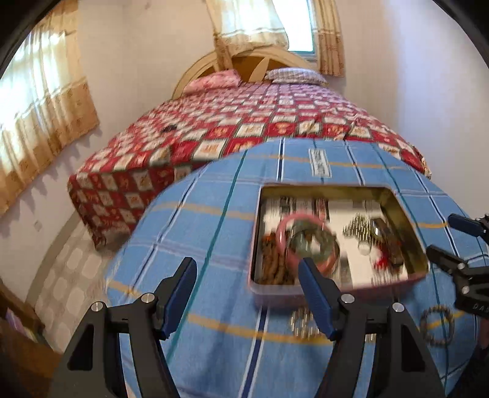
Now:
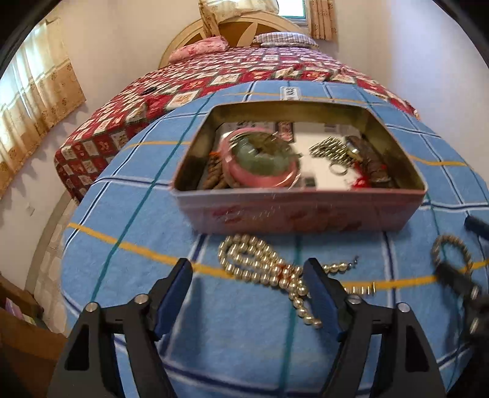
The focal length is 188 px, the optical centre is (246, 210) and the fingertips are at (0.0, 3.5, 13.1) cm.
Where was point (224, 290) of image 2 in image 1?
[285, 351]
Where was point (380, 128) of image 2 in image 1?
[398, 207]
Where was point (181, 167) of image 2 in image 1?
[252, 258]
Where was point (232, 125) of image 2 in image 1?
[275, 201]
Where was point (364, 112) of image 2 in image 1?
[386, 191]
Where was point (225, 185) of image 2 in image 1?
[284, 273]
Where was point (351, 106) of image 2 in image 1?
[377, 187]
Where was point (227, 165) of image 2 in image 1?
[286, 255]
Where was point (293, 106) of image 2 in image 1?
[330, 189]
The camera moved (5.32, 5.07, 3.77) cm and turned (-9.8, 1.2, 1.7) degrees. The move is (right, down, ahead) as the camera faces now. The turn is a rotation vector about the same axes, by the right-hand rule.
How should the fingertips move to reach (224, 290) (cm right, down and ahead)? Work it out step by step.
Same point in image 1: (285, 351)
Lens distortion: too large to triangulate
Depth ≈ 12.2 cm
Right of the camera ≈ -1.5 cm
Down from the camera ≈ 5.5 cm
Offset = (right, down, depth) − fingertips = (-1.5, 5.5, 12.2) − (0.0, 3.5, 13.1) = (-1.5, 2.0, -0.9) cm
If I closed now, would that point be between the fingertips? maybe
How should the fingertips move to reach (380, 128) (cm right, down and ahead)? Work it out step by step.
Same point in image 1: (398, 207)
Lens distortion: too large to triangulate
Depth ≈ 15.4 cm
Right of the camera ≈ 14.9 cm
Down from the camera ≈ -9.1 cm
Offset = (right, down, depth) − fingertips = (14.9, -9.1, 15.4) − (0.0, 3.5, 13.1) = (14.9, -12.6, 2.3) cm
If I closed now, would that point be between the fingertips? no
